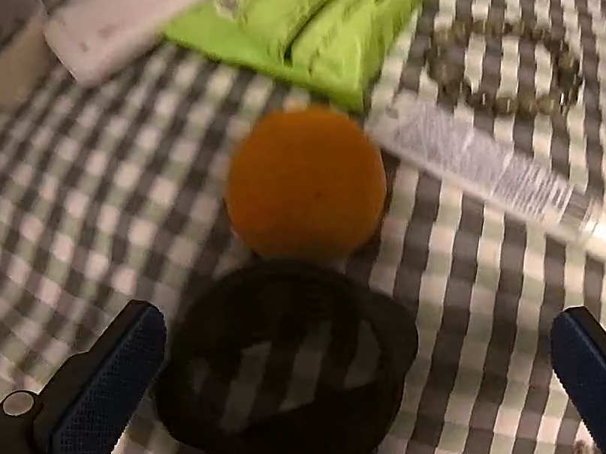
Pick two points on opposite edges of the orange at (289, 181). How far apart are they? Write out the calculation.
True span ≈ 5.4 cm
Edge pixels: (228, 176), (385, 190)
Span in the image = √((385 − 228)² + (190 − 176)²) = 158 px
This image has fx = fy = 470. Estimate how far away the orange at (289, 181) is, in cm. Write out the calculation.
Depth = focal length × true span ÷ span in the image = 470 × 5.4 ÷ 158 = 16.1 cm
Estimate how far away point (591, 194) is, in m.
0.189
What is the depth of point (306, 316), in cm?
15.6
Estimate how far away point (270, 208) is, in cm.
14.8
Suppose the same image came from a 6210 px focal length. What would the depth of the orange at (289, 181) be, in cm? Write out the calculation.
Depth = focal length × true span ÷ span in the image = 6210 × 5.4 ÷ 158 = 212.2 cm
